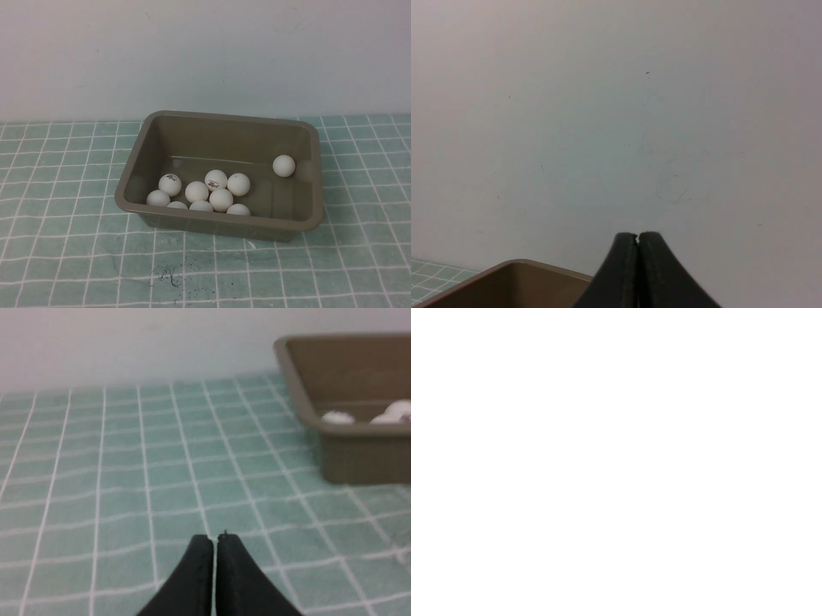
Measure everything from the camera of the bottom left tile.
What's the straight distance from the bin @ column 387, row 453 over to the spot at column 135, row 454 (millimetres)? A rough figure will do. 249 millimeters
What's the straight distance from the spot at column 154, row 378 over to the spot at column 184, row 401 (millimetres)? A rough figure will do. 82 millimeters
What's the straight distance from the spot at column 382, row 570 over to the spot at column 383, row 428 (millimetres)? A rough figure will do. 107 millimeters
What's the straight distance from the spot at column 311, row 381 over to the spot at column 310, row 412 (millimetres)? A rough figure will do. 179 millimeters
Depth of the spot at column 154, row 378 from the viewer (millimetres)? A rough figure will do. 576 millimeters
what depth is the bin @ column 387, row 453 at
(in millimetres) A rough figure will do. 326 millimeters
Which is further into the scene, the spot at column 311, row 381 or the spot at column 383, row 428? the spot at column 311, row 381
Quick one: depth of the spot at column 135, row 454 (millimetres)? A rough figure will do. 424 millimeters
